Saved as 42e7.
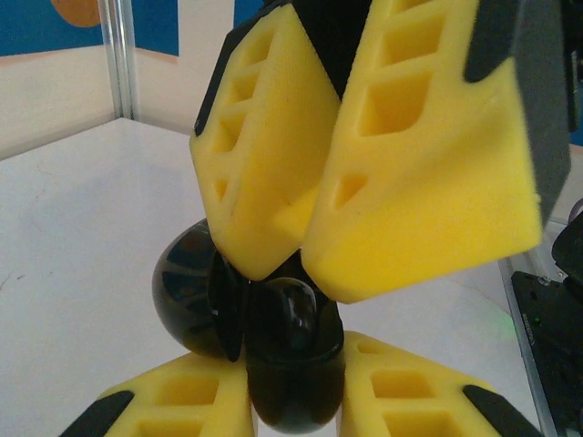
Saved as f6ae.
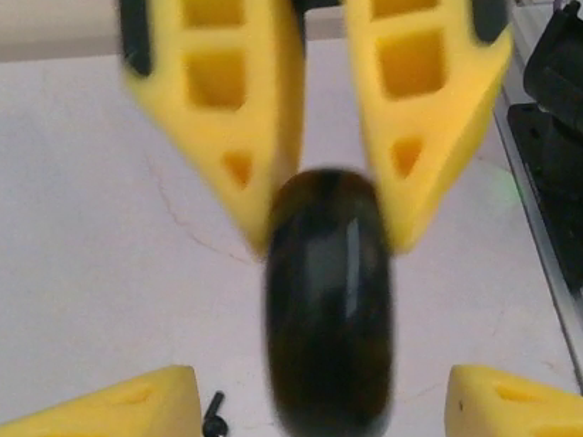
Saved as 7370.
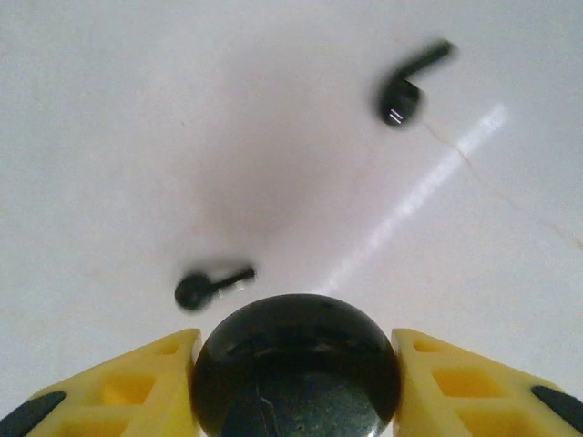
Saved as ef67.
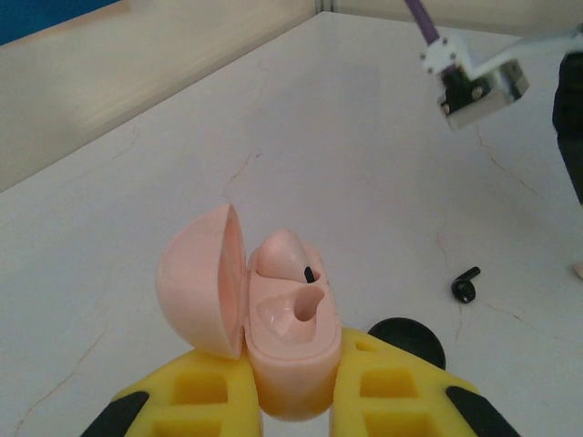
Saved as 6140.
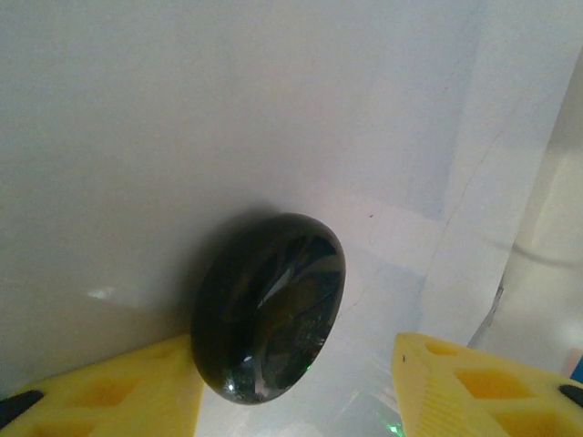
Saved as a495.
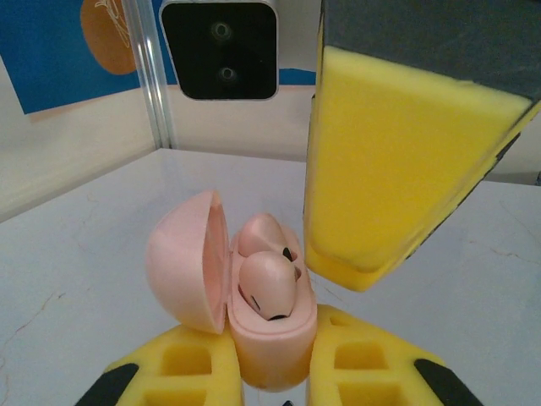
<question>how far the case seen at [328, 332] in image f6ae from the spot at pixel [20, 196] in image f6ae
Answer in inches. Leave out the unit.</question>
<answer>20.4</answer>
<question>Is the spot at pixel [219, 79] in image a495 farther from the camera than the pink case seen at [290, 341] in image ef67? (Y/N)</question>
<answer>Y</answer>
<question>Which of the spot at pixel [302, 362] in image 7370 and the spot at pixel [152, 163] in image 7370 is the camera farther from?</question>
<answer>spot at pixel [152, 163] in image 7370</answer>
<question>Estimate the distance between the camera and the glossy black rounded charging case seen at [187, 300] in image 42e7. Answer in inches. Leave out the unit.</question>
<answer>2.6</answer>
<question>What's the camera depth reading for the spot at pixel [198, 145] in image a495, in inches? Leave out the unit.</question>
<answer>30.0</answer>
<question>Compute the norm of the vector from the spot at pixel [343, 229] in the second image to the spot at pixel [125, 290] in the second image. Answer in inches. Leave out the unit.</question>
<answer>15.3</answer>
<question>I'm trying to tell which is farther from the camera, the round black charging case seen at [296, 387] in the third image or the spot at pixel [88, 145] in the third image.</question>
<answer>spot at pixel [88, 145] in the third image</answer>
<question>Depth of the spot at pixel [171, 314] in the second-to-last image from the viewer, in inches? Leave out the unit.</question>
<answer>3.2</answer>
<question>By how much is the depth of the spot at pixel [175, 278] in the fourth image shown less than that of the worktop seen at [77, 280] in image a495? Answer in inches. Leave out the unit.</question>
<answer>10.9</answer>
